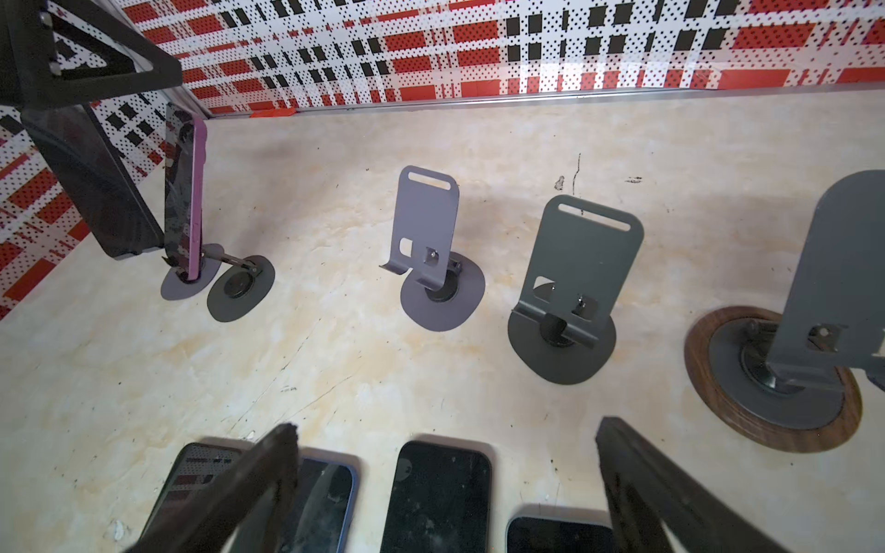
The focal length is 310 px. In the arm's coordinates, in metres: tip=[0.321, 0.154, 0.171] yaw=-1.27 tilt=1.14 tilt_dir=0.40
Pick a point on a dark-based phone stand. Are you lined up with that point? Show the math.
Dark-based phone stand: at (585, 271)
Spot straight below the gripper: (491, 490)
Offset right in the picture ~ 0.076 m
Offset up in the picture ~ 0.101 m
Picture right, in the arm's axes = (cos(yaw), sin(yaw)) = (cos(-1.27), sin(-1.27)) = (0.296, -0.955)
Picture up, in the arm's axes = (-sin(yaw), cos(yaw)) = (0.955, 0.296)
Move = offset right * picture right + offset up * picture up = 0.076 * (0.296, -0.955) + 0.101 * (0.955, 0.296) = (0.119, -0.043) m
Target = tip + move = (0.321, 0.154) + (0.119, -0.043) = (0.440, 0.111) m
Length of the move = sqrt(0.119**2 + (-0.043)**2) = 0.127 m
Lined up (within 0.02 m)? 0.127 >= 0.02, so no
